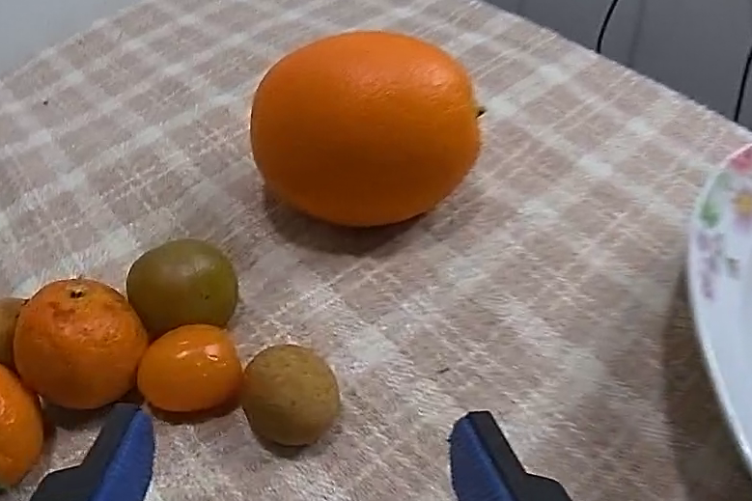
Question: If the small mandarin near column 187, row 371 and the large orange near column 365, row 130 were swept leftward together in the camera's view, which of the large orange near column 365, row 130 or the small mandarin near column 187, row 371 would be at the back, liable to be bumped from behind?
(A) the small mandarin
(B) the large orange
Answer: B

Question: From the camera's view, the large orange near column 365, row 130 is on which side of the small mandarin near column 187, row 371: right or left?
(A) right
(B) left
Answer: A

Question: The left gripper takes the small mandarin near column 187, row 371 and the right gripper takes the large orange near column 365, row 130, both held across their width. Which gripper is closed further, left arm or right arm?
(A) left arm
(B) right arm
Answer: A

